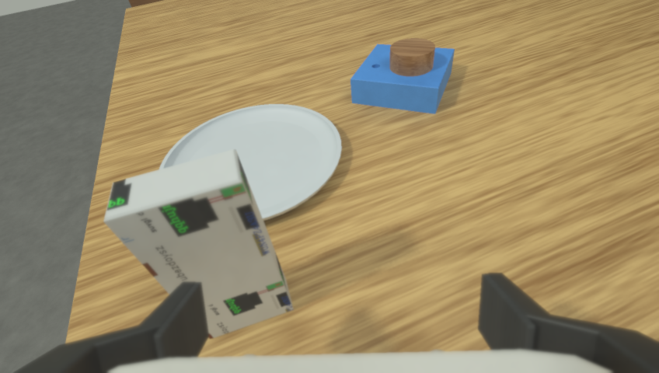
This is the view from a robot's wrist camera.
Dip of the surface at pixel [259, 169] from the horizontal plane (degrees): 0 degrees
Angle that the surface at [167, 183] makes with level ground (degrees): 0 degrees
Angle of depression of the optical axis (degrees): 44 degrees
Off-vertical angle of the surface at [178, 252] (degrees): 0 degrees
